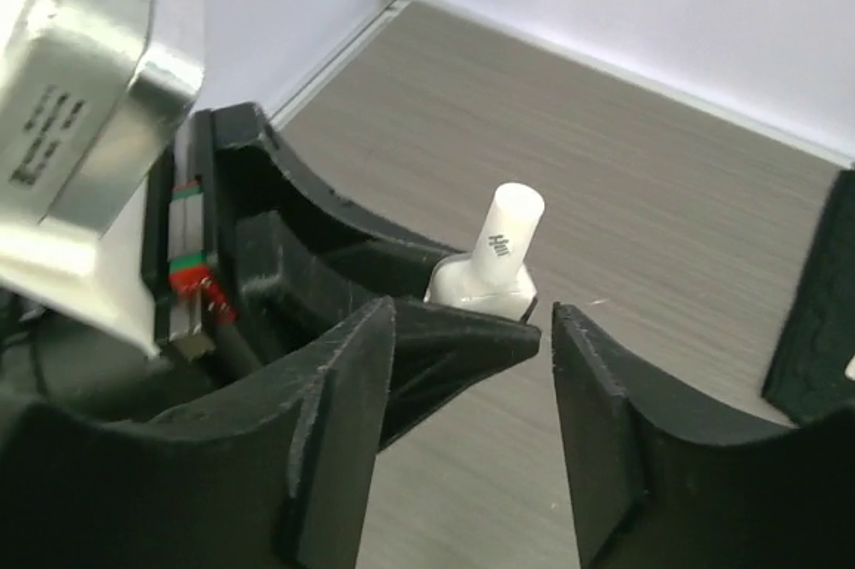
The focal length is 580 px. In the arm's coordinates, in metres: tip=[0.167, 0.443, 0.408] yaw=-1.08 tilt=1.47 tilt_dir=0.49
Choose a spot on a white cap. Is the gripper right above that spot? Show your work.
White cap: at (500, 249)
Spot straight below the gripper: (468, 537)
Offset right in the picture ≈ 0.010 m
Offset up in the picture ≈ 0.030 m
Picture right, in the arm's axes = (cos(yaw), sin(yaw)) = (cos(-1.08), sin(-1.08)) = (0.471, -0.882)
Picture up, in the arm's axes = (-sin(yaw), cos(yaw)) = (0.882, 0.471)
Move = offset right * picture right + offset up * picture up = 0.010 * (0.471, -0.882) + 0.030 * (0.882, 0.471) = (0.031, 0.005) m
Goal = tip + move = (0.167, 0.443) + (0.031, 0.005) = (0.198, 0.448) m
Length of the move = sqrt(0.031^2 + 0.005^2) = 0.031 m
Lined up (within 0.02 m)? 0.031 >= 0.02, so no
